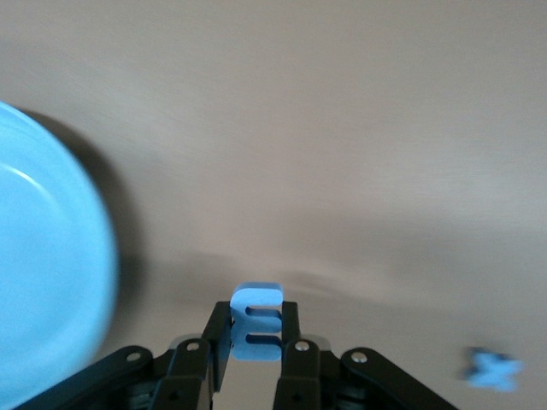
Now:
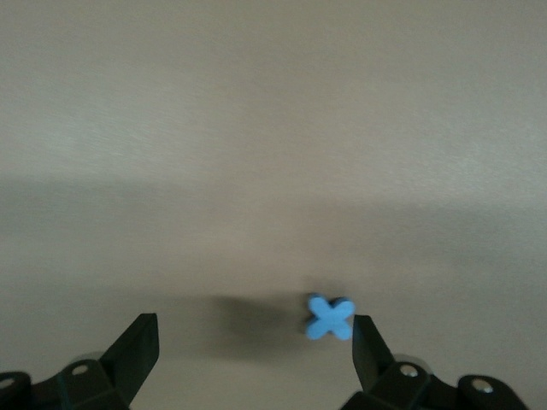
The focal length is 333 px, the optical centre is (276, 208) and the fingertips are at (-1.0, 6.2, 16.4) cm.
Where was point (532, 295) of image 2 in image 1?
out of view
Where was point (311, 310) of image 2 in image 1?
[478, 361]
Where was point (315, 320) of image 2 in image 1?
[483, 372]
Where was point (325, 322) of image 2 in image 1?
[492, 374]
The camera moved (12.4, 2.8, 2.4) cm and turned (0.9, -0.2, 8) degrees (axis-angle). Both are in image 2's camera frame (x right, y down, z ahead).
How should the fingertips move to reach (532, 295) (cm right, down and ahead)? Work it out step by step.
In image 1: out of view, so can't triangulate
Depth by eye ~ 18.4 cm
Right of the camera ~ 14.3 cm
Down from the camera ~ 4.8 cm
Offset = (right, down, depth) - fingertips = (14.3, 4.8, 18.4) - (-1.0, 6.2, 16.4) = (15.3, -1.4, 2.0) cm
Is that point where the fingertips would close? no
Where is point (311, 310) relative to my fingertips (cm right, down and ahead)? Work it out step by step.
In image 1: (478, 361)
Lens distortion: small
Without the rotation = (478, 361) rotated by (-0.9, 0.2, -8) degrees = (501, 338)
Parallax in x = 501 - 311 = 190 px
Pixels from centre = 501 - 276 = 225 px
Depth = (focal length * move right - pixels from centre * move ahead) / parallax = (333 * 12.4 - 225 * 2.4) / 190 = (4129.2 - 540) / 190 = 3589.2 / 190 = 18.9 cm
Right of the camera = (x - centre x) * depth / focal length = (311 - 276) * 18.9 / 333 = 2.0 cm
Down from the camera = (y - centre y) * depth / focal length = (310 - 208) * 18.9 / 333 = 5.8 cm
Offset = (right, down, depth) - fingertips = (2.0, 5.8, 18.9) - (-1.0, 6.2, 16.4) = (3.0, -0.4, 2.5) cm
Is that point where the fingertips would close? no
